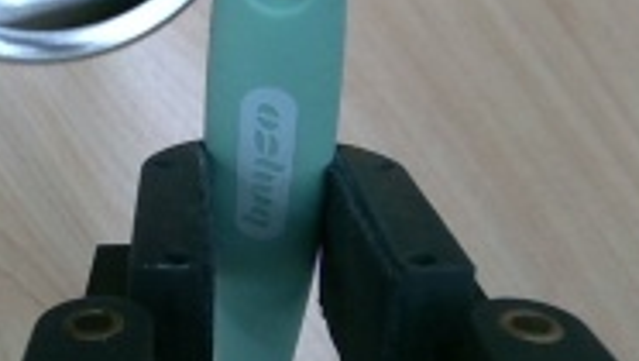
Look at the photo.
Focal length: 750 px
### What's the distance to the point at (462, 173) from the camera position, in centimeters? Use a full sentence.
The depth at the point at (462, 173) is 27.0cm.

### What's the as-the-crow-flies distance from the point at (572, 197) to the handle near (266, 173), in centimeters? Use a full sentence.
The estimated distance from the handle near (266, 173) to the point at (572, 197) is 20.1cm.

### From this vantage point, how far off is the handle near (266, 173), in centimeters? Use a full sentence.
In this image, the depth of the handle near (266, 173) is roughly 9.8cm.

